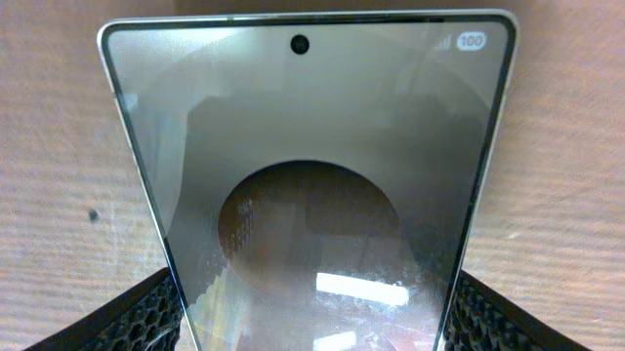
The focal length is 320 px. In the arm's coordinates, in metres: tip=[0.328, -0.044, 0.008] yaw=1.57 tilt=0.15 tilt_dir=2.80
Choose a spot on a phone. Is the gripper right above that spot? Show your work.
Phone: at (309, 118)
Spot straight below the gripper: (310, 272)
Gap right in the image ≈ -0.001 m
Gap up in the image ≈ 0.050 m
Image right, in the arm's axes = (cos(yaw), sin(yaw)) = (cos(1.57), sin(1.57)) = (0.001, 1.000)
Image up, in the arm's axes = (-sin(yaw), cos(yaw)) = (-1.000, 0.001)
Move = gap right · image right + gap up · image up = -0.001 · (0.001, 1.000) + 0.050 · (-1.000, 0.001) = (-0.050, -0.001) m
Goal = tip + move = (0.328, -0.044) + (-0.050, -0.001) = (0.278, -0.045) m
Distance to move = √((-0.050)² + (-0.001)²) = 0.050 m
Lined up (within 0.02 m)? 0.050 ≥ 0.02, so no
